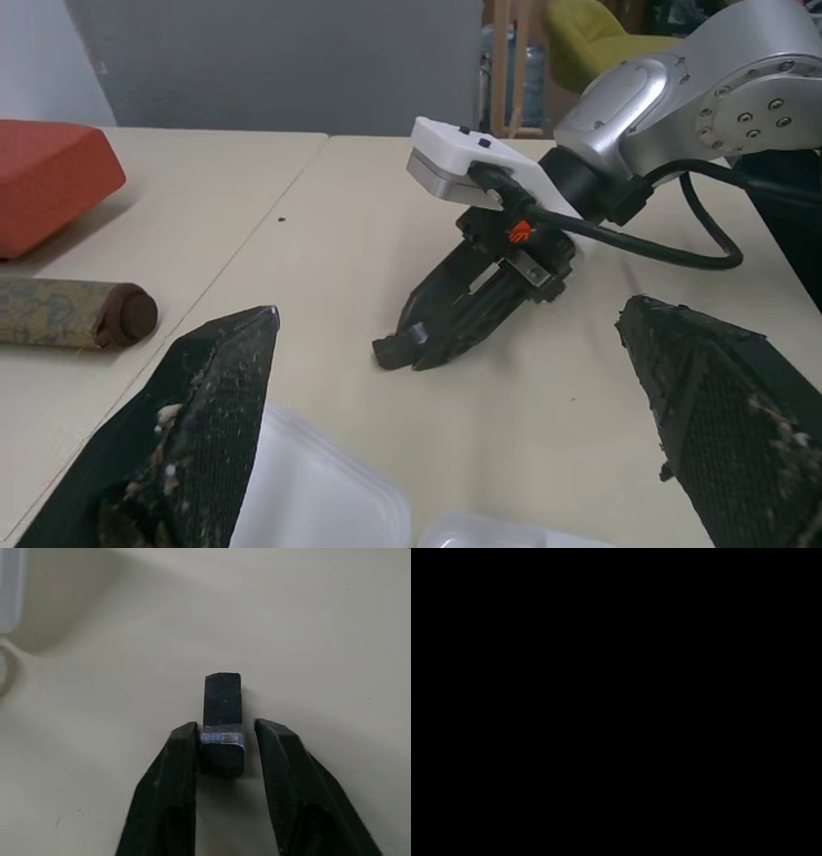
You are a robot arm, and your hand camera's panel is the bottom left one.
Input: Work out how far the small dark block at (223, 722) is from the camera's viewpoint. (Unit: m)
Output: The camera is 0.091m from the small dark block at (223, 722).
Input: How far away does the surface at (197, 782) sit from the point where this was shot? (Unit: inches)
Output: Roughly 3.8in.
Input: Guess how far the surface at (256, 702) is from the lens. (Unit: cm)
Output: Somewhere near 11.0cm.
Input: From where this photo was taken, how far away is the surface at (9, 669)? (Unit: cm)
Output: I'd say 12.2cm.
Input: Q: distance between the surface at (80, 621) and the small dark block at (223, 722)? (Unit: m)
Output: 0.097m or so.
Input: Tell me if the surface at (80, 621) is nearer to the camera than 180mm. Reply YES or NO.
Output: YES
